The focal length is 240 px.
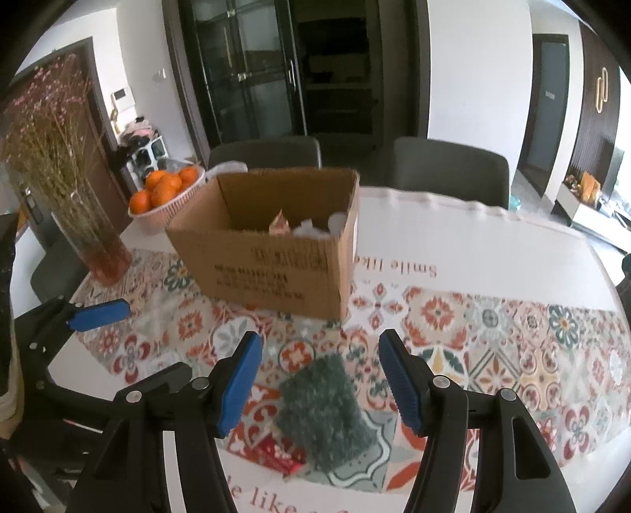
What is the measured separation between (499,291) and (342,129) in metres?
3.100

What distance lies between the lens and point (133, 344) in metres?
0.322

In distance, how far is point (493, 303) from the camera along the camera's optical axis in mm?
312

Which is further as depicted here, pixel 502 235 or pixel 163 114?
pixel 163 114

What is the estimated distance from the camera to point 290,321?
1.109ft

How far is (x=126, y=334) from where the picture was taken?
336 mm

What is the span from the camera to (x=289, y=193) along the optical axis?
1.163 ft

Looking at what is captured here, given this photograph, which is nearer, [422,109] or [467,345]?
[467,345]

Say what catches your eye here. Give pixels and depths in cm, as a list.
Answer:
- red packet (280, 453): 20.2 cm
- fuzzy grey-green cloth (323, 406): 23.1 cm

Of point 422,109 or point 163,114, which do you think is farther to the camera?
point 163,114

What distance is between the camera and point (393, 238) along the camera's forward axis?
432 mm

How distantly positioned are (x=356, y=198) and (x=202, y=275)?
0.239 metres

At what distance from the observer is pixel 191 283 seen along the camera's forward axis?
0.406 meters

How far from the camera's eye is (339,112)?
261.0 centimetres

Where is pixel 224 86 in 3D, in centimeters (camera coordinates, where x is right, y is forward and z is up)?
(-62.7, 117.3, 122.9)

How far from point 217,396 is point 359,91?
324.0cm

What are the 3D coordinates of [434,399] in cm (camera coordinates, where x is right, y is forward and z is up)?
(4.0, 6.9, -4.4)

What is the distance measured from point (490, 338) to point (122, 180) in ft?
7.713
